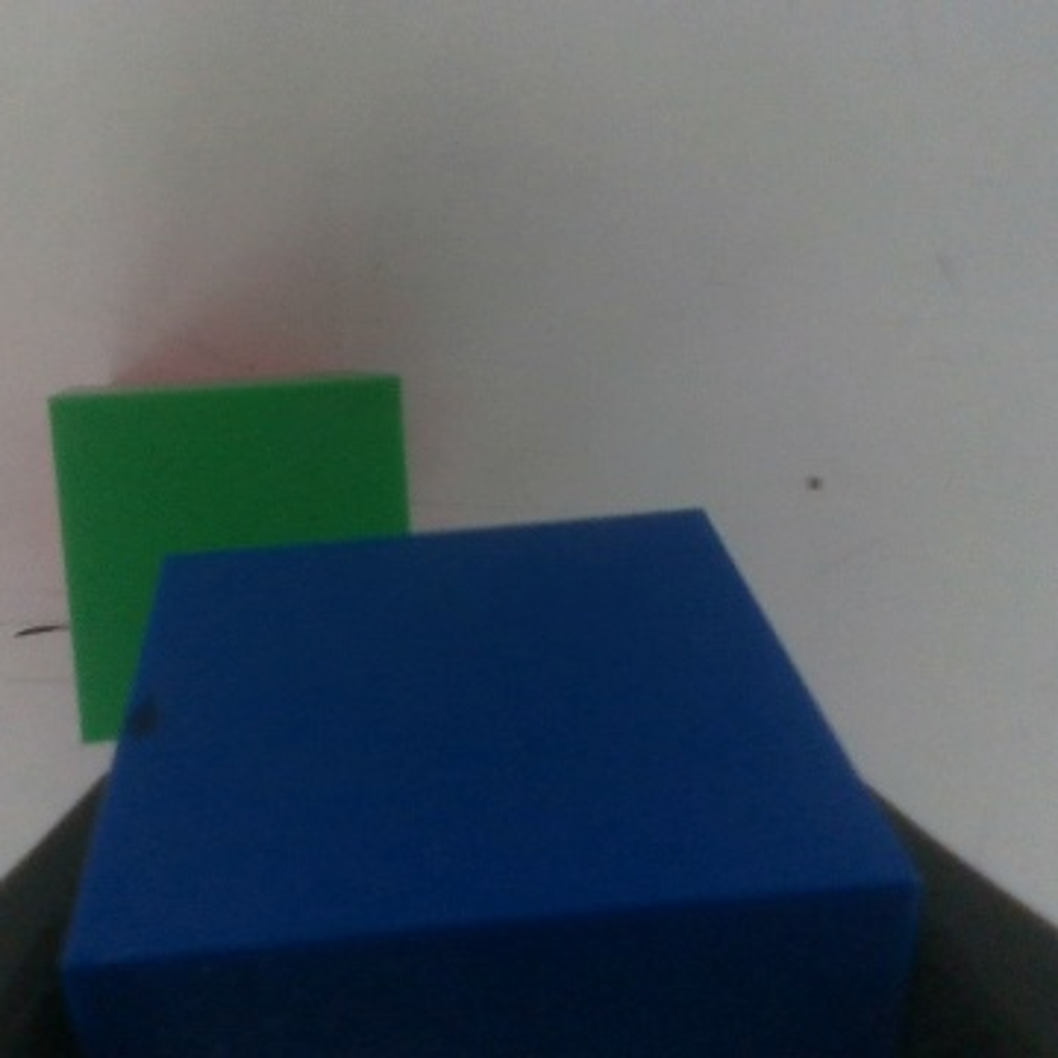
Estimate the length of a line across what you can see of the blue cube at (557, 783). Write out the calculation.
Physical size ≈ 5.8 cm
Opposite edges: (110, 782), (863, 785)
Apparent size = √((863 − 110)² + (785 − 782)²) = 753 px
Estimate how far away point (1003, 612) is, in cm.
32.5
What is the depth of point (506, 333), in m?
0.291
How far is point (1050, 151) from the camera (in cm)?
31.6
